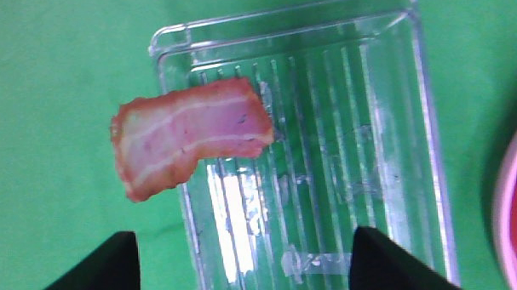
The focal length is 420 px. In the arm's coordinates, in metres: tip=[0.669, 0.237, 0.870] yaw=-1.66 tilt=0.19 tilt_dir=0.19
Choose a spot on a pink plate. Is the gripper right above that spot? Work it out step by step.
Pink plate: at (504, 214)
Spot straight below the gripper: (250, 161)
Offset right in the picture ≈ 0.149 m
Offset up in the picture ≈ -0.027 m
Picture right, in the arm's axes = (cos(yaw), sin(yaw)) = (cos(-1.66), sin(-1.66)) = (-0.089, -0.996)
Picture up, in the arm's axes = (-sin(yaw), cos(yaw)) = (0.996, -0.089)
Move = offset right * picture right + offset up * picture up = 0.149 * (-0.089, -0.996) + (-0.027) * (0.996, -0.089) = (-0.040, -0.146) m
New position = tip + move = (0.669, 0.237) + (-0.040, -0.146) = (0.629, 0.091) m
Distance to move = sqrt((-0.040)^2 + (-0.146)^2) = 0.151 m
Lined up (within 0.02 m)? 0.151 >= 0.02, so no
